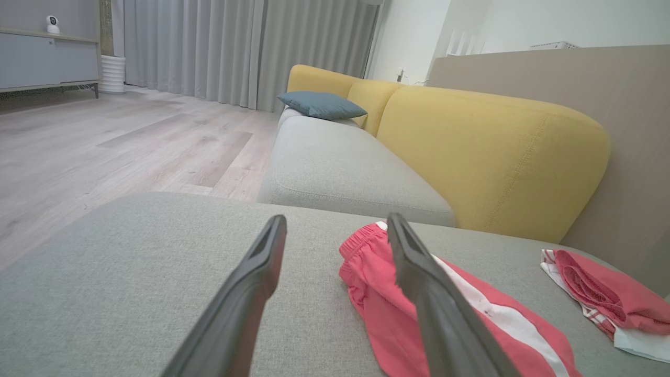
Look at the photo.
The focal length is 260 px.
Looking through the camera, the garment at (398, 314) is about 0.221 m away.
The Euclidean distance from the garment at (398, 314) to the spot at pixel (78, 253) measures 0.349 m.
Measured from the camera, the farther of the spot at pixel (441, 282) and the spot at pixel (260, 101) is the spot at pixel (260, 101).
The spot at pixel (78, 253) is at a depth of 0.275 m.
